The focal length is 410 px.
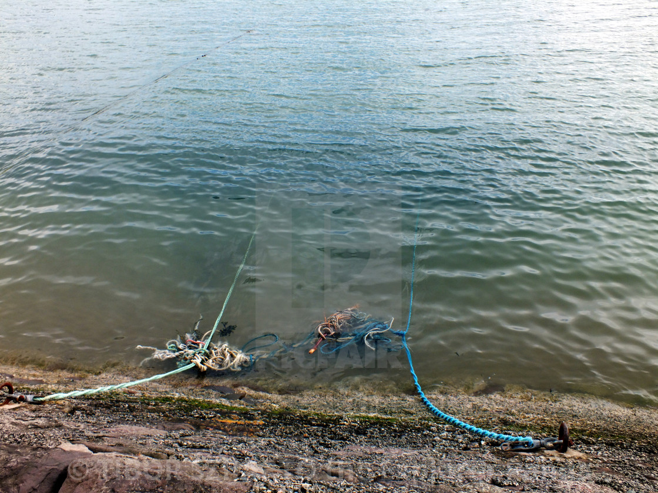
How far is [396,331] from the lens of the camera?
5668mm

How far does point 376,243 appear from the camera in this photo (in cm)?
747

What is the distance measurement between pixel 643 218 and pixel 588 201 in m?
0.97

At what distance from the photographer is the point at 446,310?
6.06m

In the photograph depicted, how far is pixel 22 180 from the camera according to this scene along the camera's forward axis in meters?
9.42

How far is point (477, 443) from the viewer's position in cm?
362

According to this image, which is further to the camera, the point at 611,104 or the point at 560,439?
the point at 611,104

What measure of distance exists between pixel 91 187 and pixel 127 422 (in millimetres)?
7239

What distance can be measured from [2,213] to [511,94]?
47.9 feet

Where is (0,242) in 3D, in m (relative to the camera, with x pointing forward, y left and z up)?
(7.42, 5.97, 0.08)

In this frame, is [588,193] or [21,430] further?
[588,193]

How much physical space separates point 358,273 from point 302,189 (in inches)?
119

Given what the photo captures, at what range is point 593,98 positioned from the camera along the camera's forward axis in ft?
42.8

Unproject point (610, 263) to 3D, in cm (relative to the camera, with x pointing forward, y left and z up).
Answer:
(675, -465, -28)

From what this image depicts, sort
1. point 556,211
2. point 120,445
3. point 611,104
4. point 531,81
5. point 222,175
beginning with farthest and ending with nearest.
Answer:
point 531,81 > point 611,104 > point 222,175 > point 556,211 > point 120,445

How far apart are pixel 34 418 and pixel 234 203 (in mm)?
5867

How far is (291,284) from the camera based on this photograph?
6.62m

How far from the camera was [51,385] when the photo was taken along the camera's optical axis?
15.0ft

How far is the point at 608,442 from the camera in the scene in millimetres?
3760

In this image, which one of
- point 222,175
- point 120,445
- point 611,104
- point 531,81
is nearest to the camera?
point 120,445

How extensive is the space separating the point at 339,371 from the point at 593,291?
164 inches

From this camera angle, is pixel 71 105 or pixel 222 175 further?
pixel 71 105

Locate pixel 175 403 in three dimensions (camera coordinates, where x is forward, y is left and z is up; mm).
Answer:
(4254, 1602, -1639)
